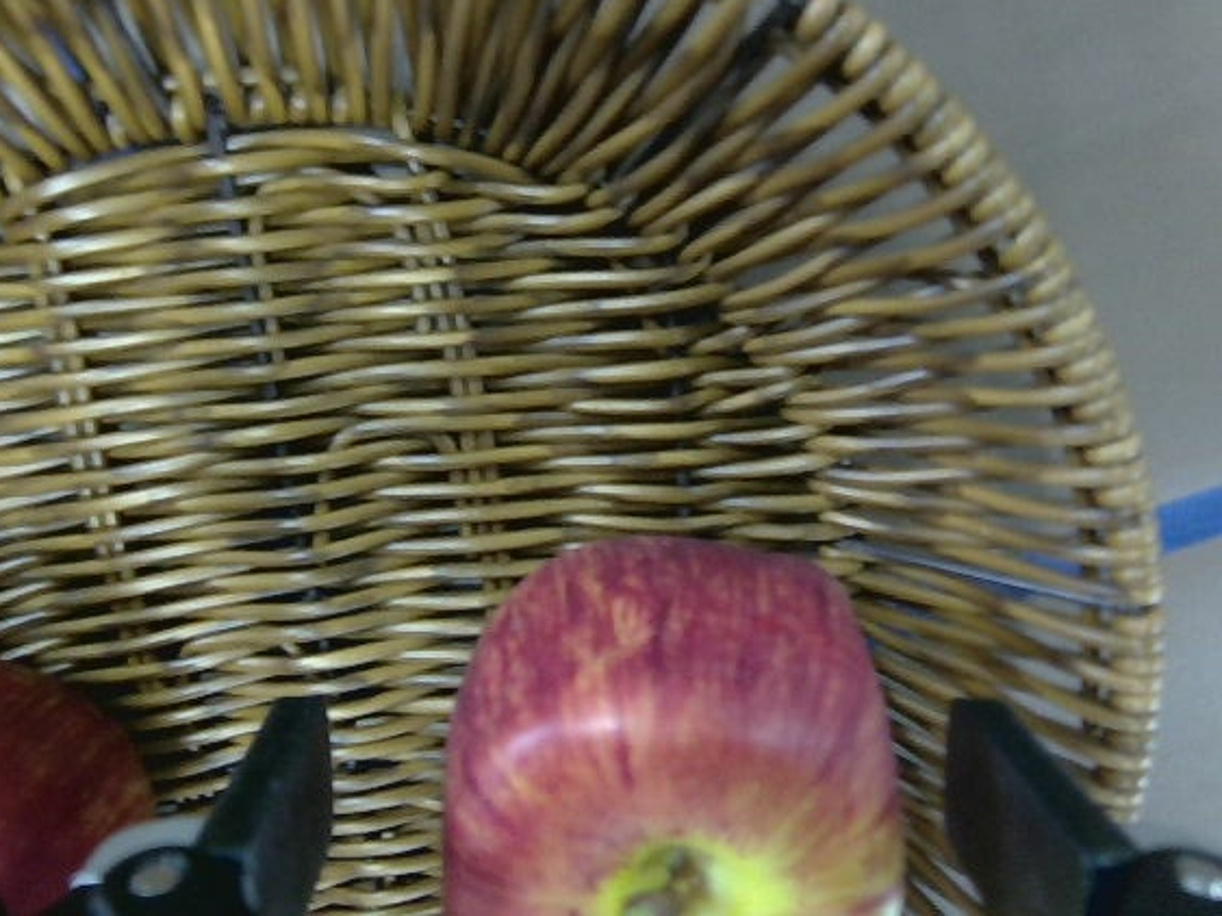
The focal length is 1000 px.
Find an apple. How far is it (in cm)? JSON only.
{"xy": [669, 747], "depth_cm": 12.9}
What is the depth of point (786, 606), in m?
0.142
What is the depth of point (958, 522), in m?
0.178
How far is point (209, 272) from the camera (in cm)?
18.3
